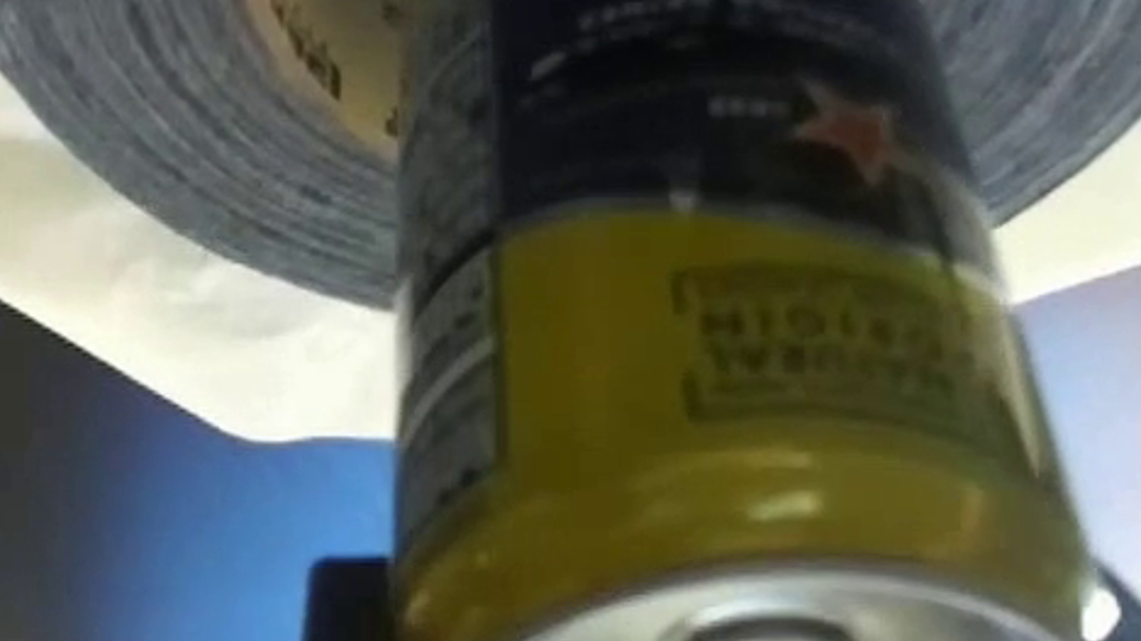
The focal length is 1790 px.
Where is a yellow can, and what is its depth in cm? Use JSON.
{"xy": [737, 525], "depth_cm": 12.9}
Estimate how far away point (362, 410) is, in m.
0.389
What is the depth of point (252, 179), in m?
0.254
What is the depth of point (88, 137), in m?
0.249
